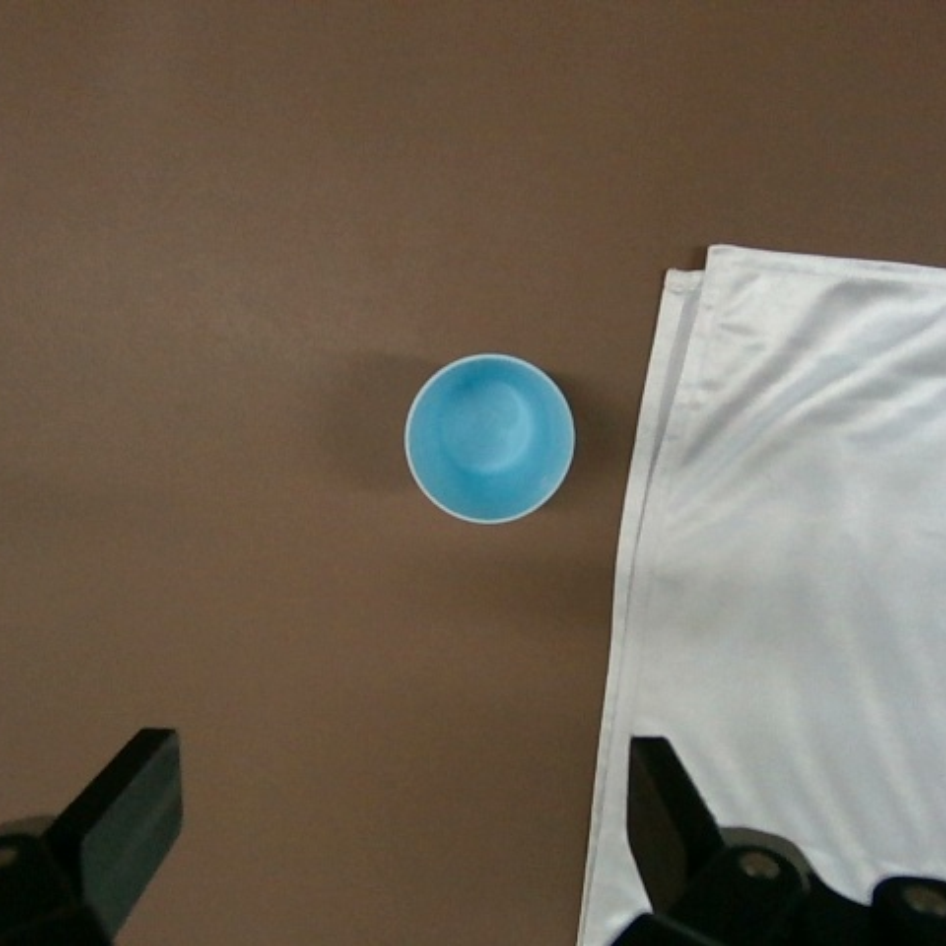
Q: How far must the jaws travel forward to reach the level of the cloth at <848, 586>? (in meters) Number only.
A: 0.269
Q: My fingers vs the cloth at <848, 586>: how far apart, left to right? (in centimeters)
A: right by 23.5
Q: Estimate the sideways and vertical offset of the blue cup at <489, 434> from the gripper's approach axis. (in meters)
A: right by 0.030, up by 0.065
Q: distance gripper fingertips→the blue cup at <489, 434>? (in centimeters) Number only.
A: 28.1
